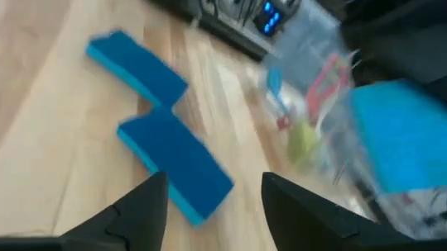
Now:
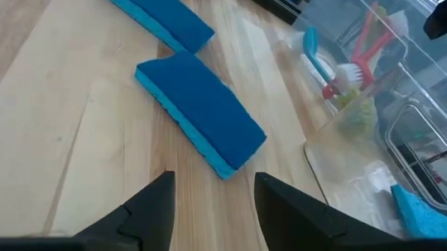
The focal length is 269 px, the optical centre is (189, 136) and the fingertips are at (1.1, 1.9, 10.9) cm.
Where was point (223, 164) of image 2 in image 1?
[193, 213]
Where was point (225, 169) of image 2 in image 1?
[196, 218]
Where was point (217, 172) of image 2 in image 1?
[188, 220]
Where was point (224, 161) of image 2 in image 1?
[195, 210]
